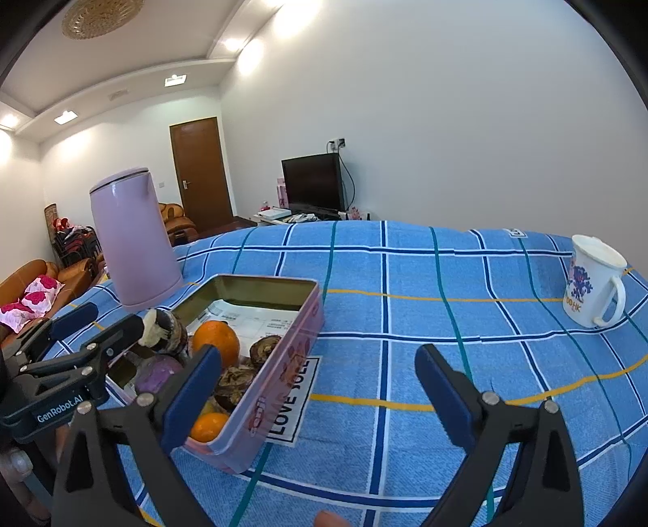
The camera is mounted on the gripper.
Can you tell how far the lilac kettle located at <132, 239> is from the camera?
Answer:
12.2 inches
So how far is the lilac kettle located at <132, 239> from the pink tin located at <280, 365>?
Answer:
12.6 inches
Tell me the distance from the viewpoint to the checked blue cloth located at <425, 324>.
Answer:
9.7 inches
For this image, determine the depth of the pink tin located at <280, 365>.
Answer:
7.0 inches
